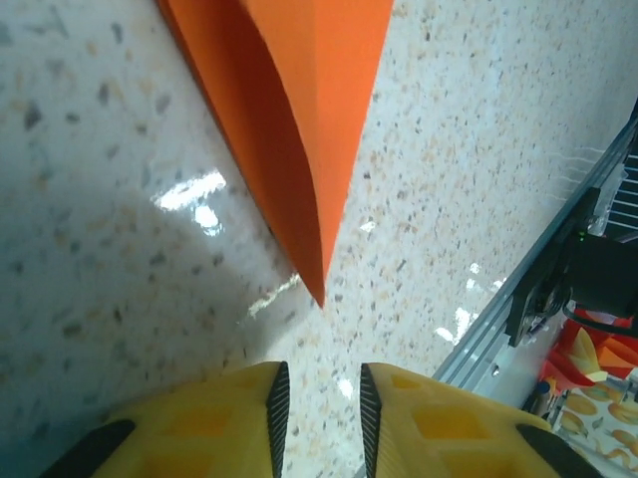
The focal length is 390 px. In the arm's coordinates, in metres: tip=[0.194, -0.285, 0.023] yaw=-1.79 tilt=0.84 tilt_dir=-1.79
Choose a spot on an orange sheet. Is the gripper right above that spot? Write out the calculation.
Orange sheet: pixel (284, 69)
Going straight down, the gripper lands at: (281, 350)
Gap right in the image ≈ -0.006 m
Gap up in the image ≈ 0.068 m
Image right, in the arm's axes = (cos(yaw), sin(yaw)) = (cos(-1.79), sin(-1.79)) = (-0.217, -0.976)
Image up, in the arm's axes = (-sin(yaw), cos(yaw)) = (0.976, -0.217)
Move = gap right × image right + gap up × image up = -0.006 × (-0.217, -0.976) + 0.068 × (0.976, -0.217) = (0.068, -0.009) m
New position = tip + move = (0.194, -0.285) + (0.068, -0.009) = (0.262, -0.294) m
Distance to move = √(0.068² + (-0.009)²) = 0.069 m
Lined up (within 0.02 m)? 0.069 ≥ 0.02, so no
